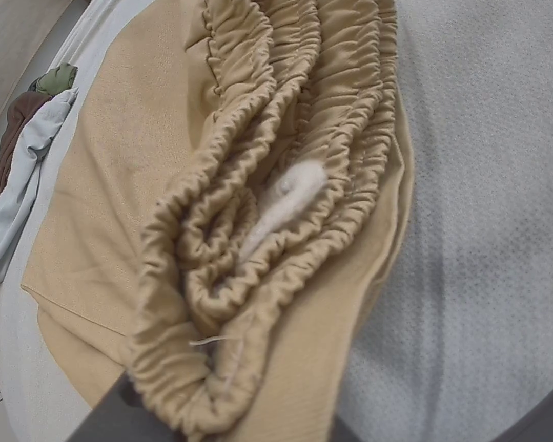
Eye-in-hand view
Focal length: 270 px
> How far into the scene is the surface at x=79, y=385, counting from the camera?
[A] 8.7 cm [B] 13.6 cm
[B]
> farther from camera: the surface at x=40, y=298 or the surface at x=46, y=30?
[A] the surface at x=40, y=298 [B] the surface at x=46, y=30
[B]
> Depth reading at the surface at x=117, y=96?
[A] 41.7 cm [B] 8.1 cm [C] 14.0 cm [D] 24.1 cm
[C]
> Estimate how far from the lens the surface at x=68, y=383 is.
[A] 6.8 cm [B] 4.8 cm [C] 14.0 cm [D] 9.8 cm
[C]
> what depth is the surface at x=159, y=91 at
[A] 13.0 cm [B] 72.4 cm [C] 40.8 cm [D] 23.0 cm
[A]
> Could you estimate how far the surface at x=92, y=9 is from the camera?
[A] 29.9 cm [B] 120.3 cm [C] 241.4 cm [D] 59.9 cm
[D]
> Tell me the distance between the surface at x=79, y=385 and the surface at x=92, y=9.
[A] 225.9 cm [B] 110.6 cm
[B]
